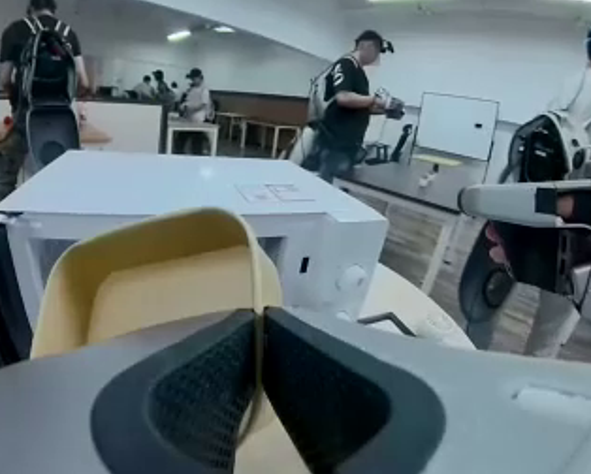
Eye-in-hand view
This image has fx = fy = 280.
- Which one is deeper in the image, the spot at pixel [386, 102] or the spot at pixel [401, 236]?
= spot at pixel [401, 236]
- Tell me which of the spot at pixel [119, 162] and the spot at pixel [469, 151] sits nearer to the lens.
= spot at pixel [119, 162]
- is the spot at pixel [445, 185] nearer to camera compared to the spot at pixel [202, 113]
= Yes.
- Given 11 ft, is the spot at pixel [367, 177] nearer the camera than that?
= Yes.
